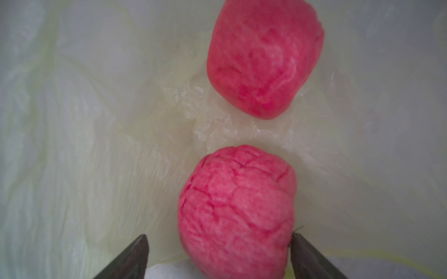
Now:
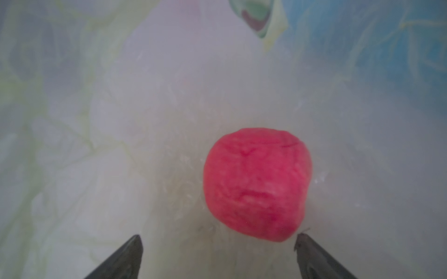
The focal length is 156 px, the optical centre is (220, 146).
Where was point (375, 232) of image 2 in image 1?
[347, 63]
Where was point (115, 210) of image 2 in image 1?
[114, 65]
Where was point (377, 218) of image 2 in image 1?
[352, 52]
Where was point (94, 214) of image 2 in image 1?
[96, 70]
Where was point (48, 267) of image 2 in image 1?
[68, 109]
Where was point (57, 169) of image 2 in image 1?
[47, 35]
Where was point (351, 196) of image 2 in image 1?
[332, 36]
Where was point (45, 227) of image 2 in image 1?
[55, 83]
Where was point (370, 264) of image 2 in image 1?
[336, 85]
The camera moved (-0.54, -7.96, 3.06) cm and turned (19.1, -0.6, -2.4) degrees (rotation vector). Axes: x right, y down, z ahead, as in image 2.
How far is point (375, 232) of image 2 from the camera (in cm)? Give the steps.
Match in image 1: (347, 63)
Lens distortion: small, but non-square pixels can throw off triangulation
Depth ≈ 12.4 cm
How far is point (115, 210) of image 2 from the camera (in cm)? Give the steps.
Match in image 1: (114, 65)
Lens distortion: small, but non-square pixels can throw off triangulation
Depth ≈ 14.4 cm
